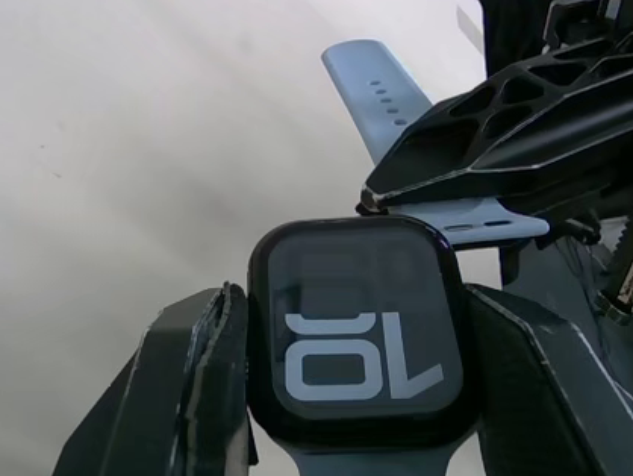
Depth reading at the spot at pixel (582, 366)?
Around 2.7 inches.

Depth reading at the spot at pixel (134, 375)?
Around 2.7 inches.

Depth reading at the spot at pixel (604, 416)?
Around 2.4 inches.

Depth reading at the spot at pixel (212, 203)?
Around 8.1 inches.

